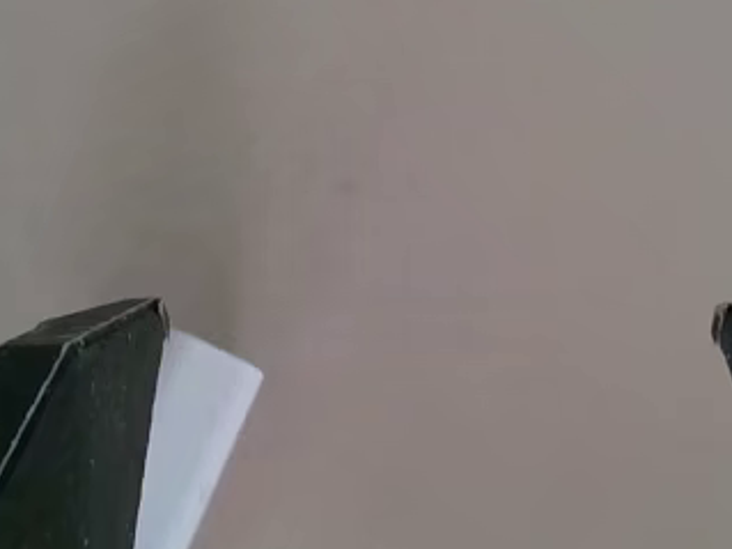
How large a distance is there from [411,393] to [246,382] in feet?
0.137

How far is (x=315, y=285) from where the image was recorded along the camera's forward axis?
0.706ft

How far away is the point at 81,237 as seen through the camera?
0.200 metres

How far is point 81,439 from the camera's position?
0.252 ft

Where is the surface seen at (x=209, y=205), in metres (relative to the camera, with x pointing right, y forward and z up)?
(-0.036, 0.210, 0.016)

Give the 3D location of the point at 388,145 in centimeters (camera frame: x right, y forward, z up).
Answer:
(0.6, 23.0, 3.3)

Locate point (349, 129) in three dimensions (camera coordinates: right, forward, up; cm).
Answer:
(-0.4, 22.7, 3.7)

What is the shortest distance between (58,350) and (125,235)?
0.431 feet

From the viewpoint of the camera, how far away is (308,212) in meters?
0.218

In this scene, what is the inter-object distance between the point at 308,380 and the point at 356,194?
0.047 metres

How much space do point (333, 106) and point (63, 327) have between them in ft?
0.478

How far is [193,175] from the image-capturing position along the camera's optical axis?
0.211 metres

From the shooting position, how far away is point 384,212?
0.739 feet

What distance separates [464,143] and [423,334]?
0.174 ft

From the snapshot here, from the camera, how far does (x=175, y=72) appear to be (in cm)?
21.4

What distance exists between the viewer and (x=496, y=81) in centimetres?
24.7

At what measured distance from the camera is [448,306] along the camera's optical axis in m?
0.225
